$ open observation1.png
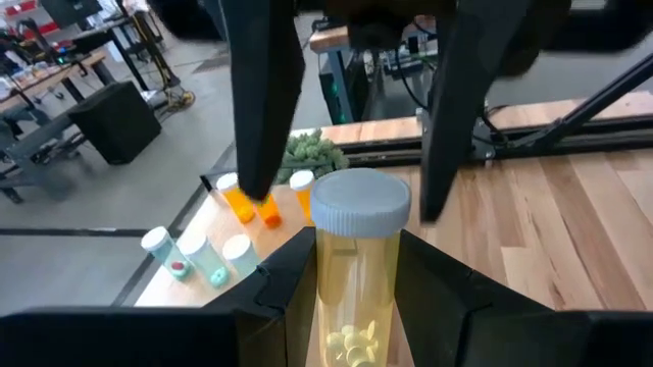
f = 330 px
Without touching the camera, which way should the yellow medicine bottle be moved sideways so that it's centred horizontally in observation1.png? Right.
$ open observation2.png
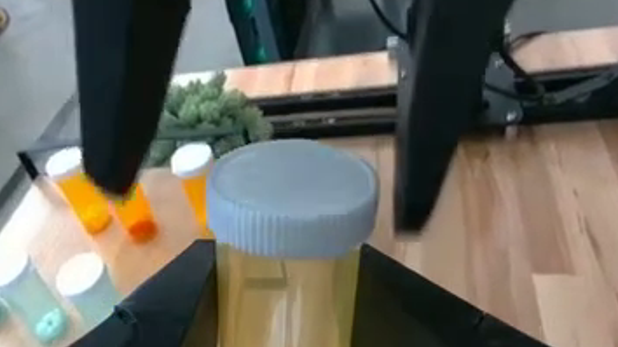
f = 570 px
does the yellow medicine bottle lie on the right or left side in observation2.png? Left.
